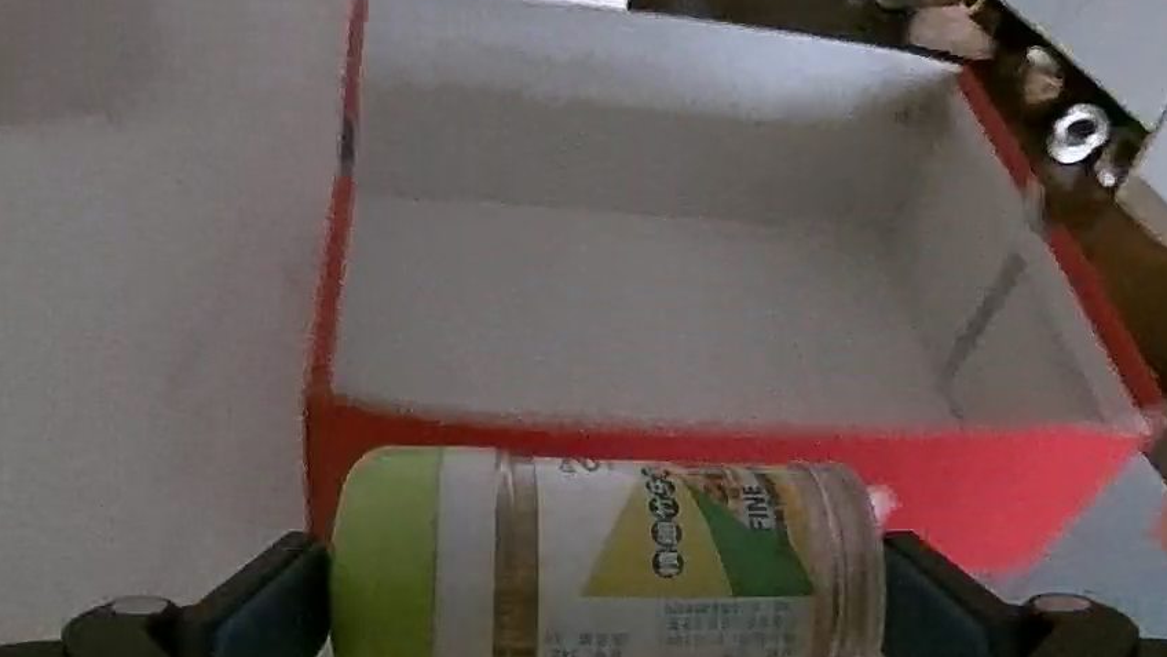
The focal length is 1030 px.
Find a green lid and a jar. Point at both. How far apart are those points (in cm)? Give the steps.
Green lid: pixel (386, 517), depth: about 11.8 cm
Jar: pixel (500, 591), depth: about 11.5 cm
Difference across the image: about 1.6 cm
Depth difference = 11.8 - 11.5 = 0.3 cm
Distance = sqrt(difference across the image^2 + depth difference^2) = sqrt(1.6^2 + 0.3^2) = 1.6 cm
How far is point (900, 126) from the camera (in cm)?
46.2
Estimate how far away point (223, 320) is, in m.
0.397
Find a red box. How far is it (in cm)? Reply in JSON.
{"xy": [607, 232], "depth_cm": 47.2}
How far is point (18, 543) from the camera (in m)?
0.308
